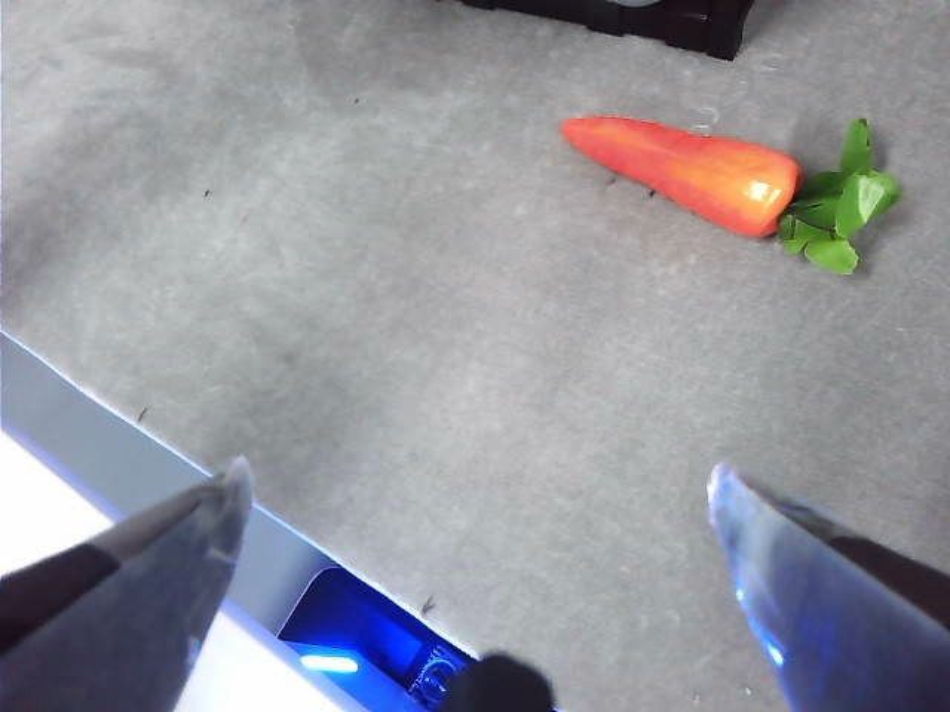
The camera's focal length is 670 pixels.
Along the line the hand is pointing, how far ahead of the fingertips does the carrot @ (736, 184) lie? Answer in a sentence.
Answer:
The remaining forward travel before the fingers are even with the carrot @ (736, 184) is 21.6 centimetres.
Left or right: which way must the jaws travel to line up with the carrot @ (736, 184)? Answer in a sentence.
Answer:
To grasp the carrot @ (736, 184), the jaws have to slide right.
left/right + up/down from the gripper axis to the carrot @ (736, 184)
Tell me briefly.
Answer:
It's 12.1 centimetres right and 3.1 centimetres up.
